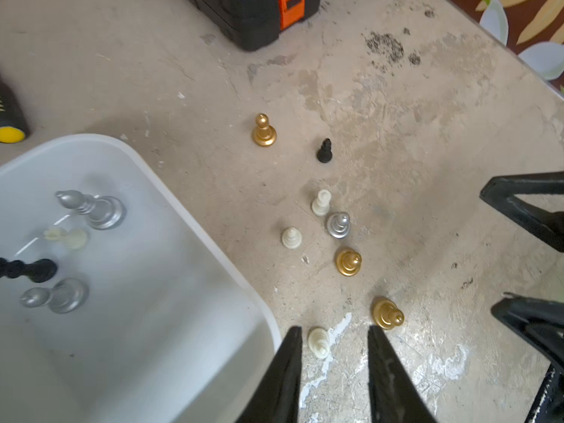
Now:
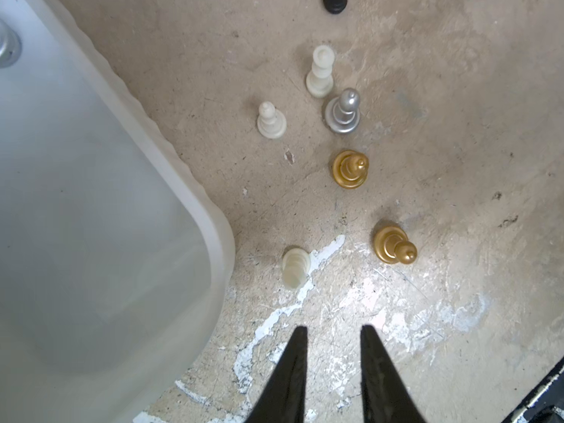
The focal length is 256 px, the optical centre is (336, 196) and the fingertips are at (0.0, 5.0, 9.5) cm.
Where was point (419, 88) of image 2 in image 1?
[386, 200]
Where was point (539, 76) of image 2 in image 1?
[462, 180]
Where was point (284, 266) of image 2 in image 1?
[310, 345]
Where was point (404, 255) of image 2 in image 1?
[395, 319]
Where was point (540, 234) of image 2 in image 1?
[492, 289]
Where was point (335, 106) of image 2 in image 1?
[333, 221]
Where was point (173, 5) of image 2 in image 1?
[223, 172]
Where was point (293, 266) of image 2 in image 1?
[316, 343]
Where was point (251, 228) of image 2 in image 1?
[282, 317]
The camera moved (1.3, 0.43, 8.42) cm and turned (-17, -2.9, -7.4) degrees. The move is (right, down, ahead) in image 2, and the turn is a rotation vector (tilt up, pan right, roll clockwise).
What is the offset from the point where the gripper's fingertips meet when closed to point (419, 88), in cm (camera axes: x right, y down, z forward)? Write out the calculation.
Match in image 1: (386, 200)
Lens distortion: small, but non-square pixels can throw off triangulation
Depth ~ 19.4 cm
Right of the camera ~ 6.3 cm
Down from the camera ~ -7.7 cm
Offset = (right, down, depth) - fingertips = (6.3, -7.7, 19.4) - (0.0, 5.0, 9.5) = (6.3, -12.7, 9.9) cm
Between the fingers? no
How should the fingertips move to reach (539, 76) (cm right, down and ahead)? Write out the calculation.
Match in image 1: (462, 180)
Lens distortion: small
With the camera's turn undone = (462, 180) rotated by (17, 2.9, 7.4) degrees = (493, 118)
Parallax in x = 493 - 539 = -46 px
Pixels from centre = 493 - 336 = 157 px
Depth = (focal length * move right - pixels from centre * move ahead) / parallax = (256 * 1.3 - 157 * 8.42) / (-46) = (332.8 - 1321.94) / (-46) = -989.14 / (-46) = 21.5 cm
Right of the camera ~ 17.1 cm
Down from the camera ~ -9.4 cm
Offset = (right, down, depth) - fingertips = (17.1, -9.4, 21.5) - (0.0, 5.0, 9.5) = (17.1, -14.4, 12.0) cm
Between the fingers? no
